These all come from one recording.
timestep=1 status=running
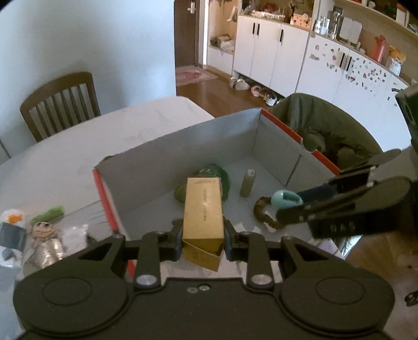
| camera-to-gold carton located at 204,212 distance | 0.13 meters |
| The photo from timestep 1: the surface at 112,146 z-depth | 0.38 meters |
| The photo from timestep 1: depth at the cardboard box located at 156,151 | 0.24 meters |
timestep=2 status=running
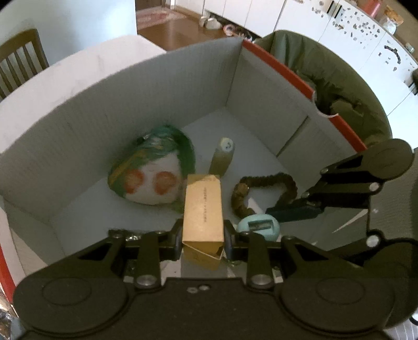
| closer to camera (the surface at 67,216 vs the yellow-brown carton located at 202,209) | the yellow-brown carton located at 202,209 |
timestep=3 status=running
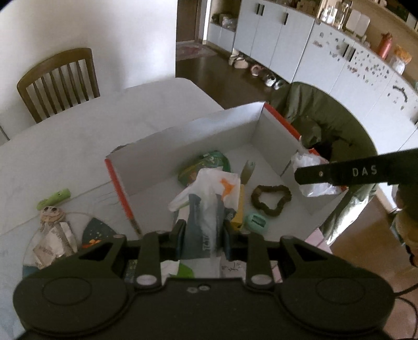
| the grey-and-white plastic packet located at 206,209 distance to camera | 0.13 meters |
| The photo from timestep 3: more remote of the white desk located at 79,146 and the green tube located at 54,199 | the white desk |
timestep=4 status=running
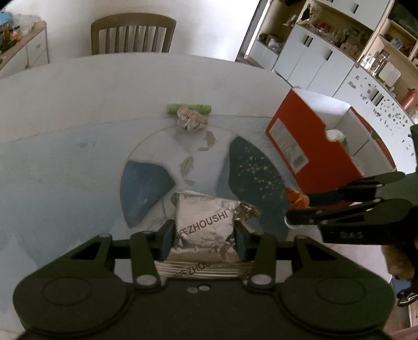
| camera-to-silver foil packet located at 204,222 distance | 0.13 meters |
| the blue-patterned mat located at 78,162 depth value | 0.21 meters |
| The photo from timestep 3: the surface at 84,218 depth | 0.27 meters |
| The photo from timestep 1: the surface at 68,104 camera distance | 0.71 meters |
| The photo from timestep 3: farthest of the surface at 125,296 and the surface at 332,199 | the surface at 332,199 |
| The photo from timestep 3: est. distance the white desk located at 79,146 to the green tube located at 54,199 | 0.13 meters |
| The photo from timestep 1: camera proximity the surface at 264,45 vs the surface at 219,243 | the surface at 219,243 |
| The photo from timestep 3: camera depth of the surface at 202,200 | 0.13 meters |
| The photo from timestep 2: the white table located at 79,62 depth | 0.26 meters |
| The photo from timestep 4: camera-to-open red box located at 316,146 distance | 0.25 meters |
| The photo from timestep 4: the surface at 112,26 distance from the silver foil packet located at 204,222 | 1.01 meters |
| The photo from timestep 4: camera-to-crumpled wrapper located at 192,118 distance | 0.27 meters |
